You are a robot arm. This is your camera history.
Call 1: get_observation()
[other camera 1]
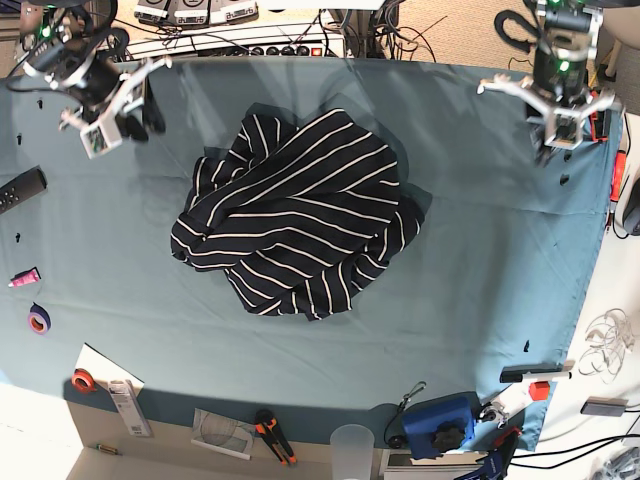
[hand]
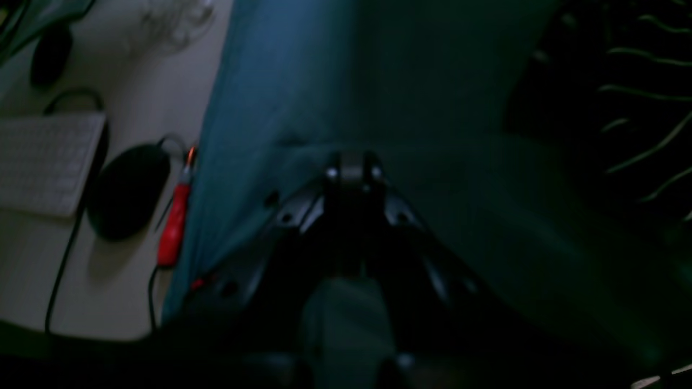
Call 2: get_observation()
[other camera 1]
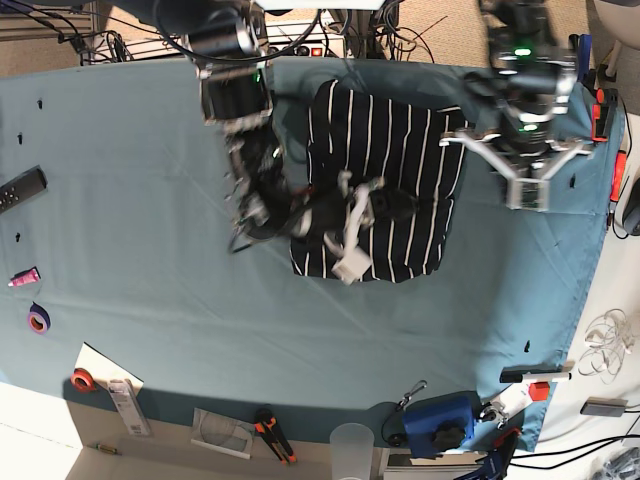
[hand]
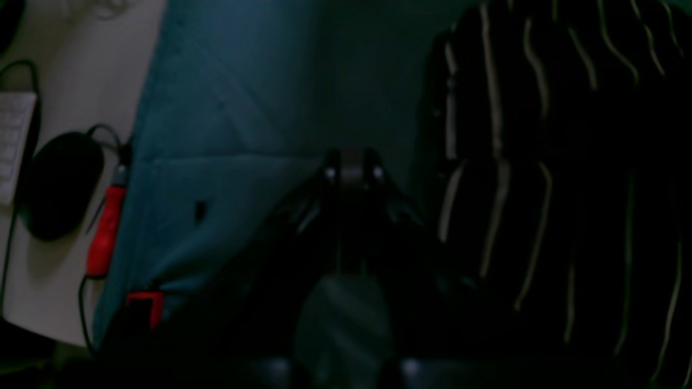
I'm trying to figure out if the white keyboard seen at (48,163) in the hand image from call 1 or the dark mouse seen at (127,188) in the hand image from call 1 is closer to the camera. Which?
the dark mouse
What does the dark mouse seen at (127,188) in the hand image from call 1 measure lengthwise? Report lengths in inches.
approximately 4.3 inches
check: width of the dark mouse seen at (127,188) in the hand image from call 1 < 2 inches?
no
